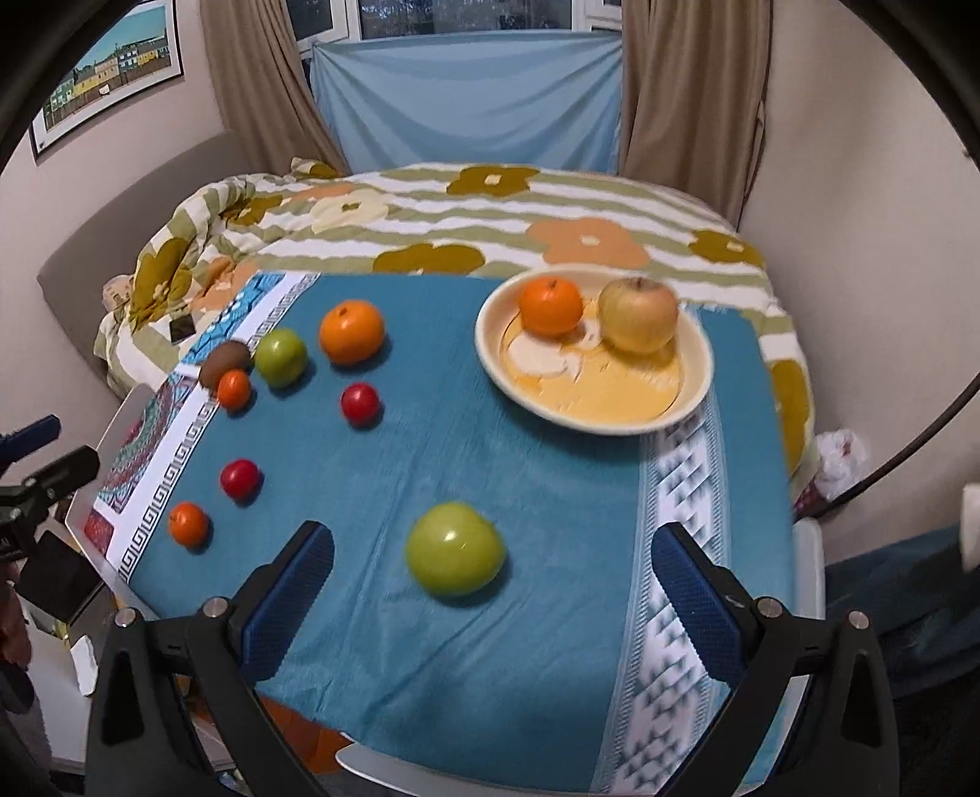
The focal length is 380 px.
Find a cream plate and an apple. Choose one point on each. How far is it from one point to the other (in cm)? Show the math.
Cream plate: at (556, 361), depth ≈ 31.0 cm
Apple: at (454, 549), depth ≈ 18.1 cm
Gap in the image plane ≈ 13.5 cm
Depth gap = 31.0 - 18.1 = 12.9 cm
Distance = √(gap in the image plane² + depth gap²) = √(13.5² + 12.9²) = 18.7 cm
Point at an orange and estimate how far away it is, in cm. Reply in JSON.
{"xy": [352, 330], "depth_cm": 29.4}
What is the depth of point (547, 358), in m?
0.31
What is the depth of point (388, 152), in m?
1.31
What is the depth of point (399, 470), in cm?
26.2
